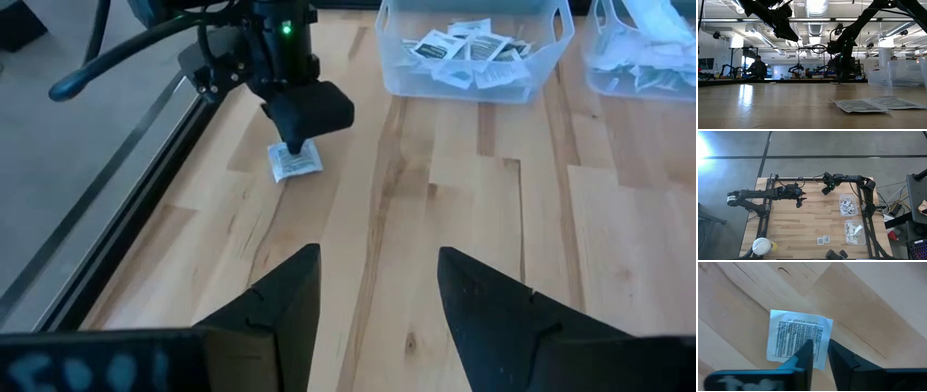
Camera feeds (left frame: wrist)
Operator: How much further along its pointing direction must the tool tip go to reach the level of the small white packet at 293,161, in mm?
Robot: 272 millimeters
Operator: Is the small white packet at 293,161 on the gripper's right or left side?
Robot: left
